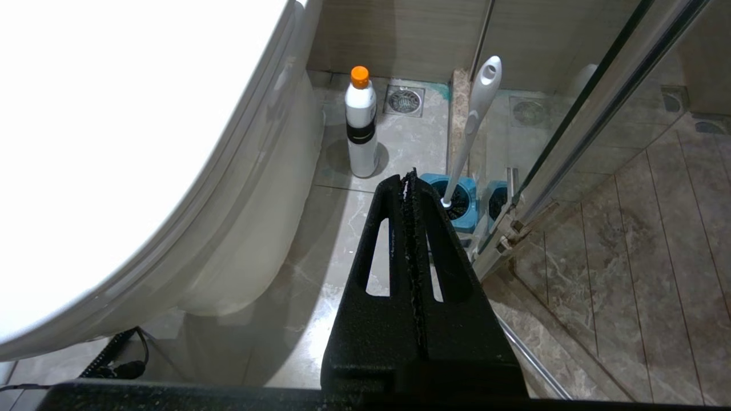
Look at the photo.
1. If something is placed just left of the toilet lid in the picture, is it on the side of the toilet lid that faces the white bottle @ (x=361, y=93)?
no
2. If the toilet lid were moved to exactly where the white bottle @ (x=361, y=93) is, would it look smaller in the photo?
yes
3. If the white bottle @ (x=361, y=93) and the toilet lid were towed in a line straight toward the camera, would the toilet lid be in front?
yes
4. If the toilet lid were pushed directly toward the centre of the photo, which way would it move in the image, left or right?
right
